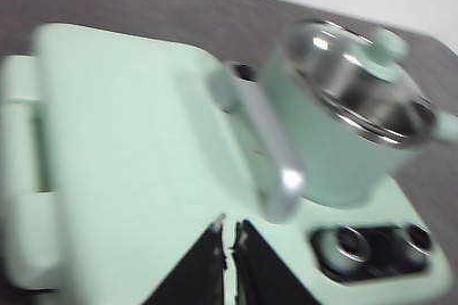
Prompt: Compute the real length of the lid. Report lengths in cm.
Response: 14.9 cm

